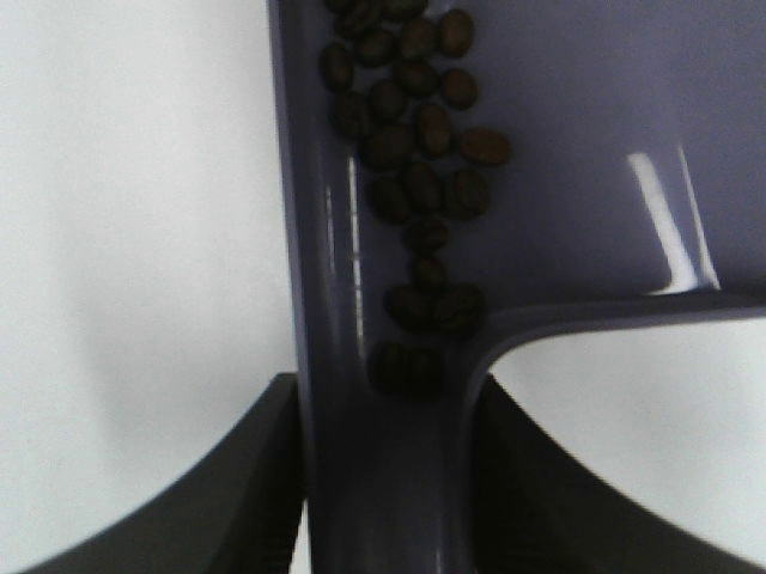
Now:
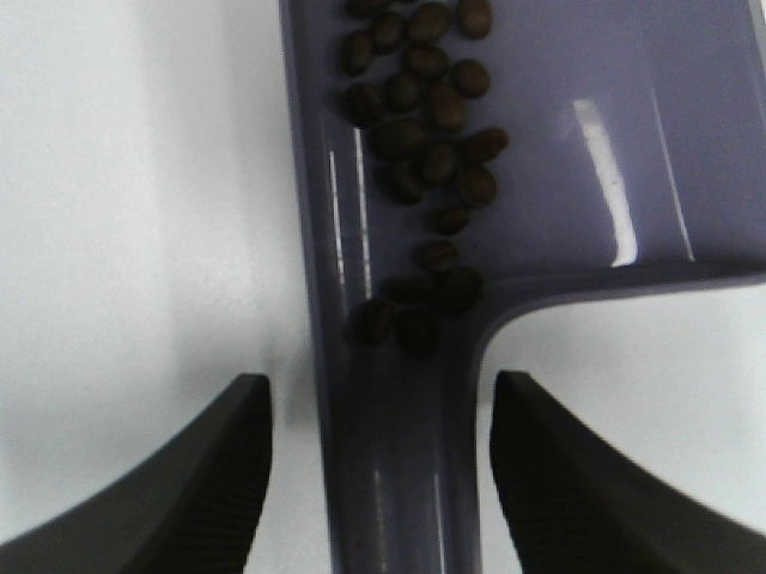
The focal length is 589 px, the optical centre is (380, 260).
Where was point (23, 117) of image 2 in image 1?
[242, 98]
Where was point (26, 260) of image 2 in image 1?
[248, 211]
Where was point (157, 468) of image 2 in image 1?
on the gripper
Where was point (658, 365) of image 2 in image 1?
out of view
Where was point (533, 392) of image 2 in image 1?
on the gripper
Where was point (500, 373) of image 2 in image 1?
on the gripper
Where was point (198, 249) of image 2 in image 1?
hidden
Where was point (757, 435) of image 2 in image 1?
out of view
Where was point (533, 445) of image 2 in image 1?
on the gripper
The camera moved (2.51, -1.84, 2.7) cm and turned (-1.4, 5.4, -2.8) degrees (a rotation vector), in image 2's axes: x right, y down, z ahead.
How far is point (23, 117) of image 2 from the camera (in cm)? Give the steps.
Same point in image 1: (242, 98)
Lens distortion: small
Without the rotation = (242, 98) rotated by (1.4, -5.4, 2.8) degrees = (190, 70)
Disparity in x = 190 - 23 = 167 px
Pixels from centre = 190 - 380 = -190 px
Depth = (focal length · move right - pixels from centre · move ahead) / disparity = (589 · 2.51 - (-190) · 2.7) / 167 = (1478.39 - (-513)) / 167 = 1991.39 / 167 = 11.9 cm
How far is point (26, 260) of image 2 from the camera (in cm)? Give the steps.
Same point in image 1: (248, 211)
Lens distortion: small
Without the rotation = (248, 211) rotated by (1.4, -5.4, 2.8) degrees = (191, 187)
Disparity in x = 191 - 26 = 165 px
Pixels from centre = 191 - 380 = -189 px
Depth = (focal length · move right - pixels from centre · move ahead) / disparity = (589 · 2.51 - (-189) · 2.7) / 165 = (1478.39 - (-510.3)) / 165 = 1988.69 / 165 = 12.1 cm
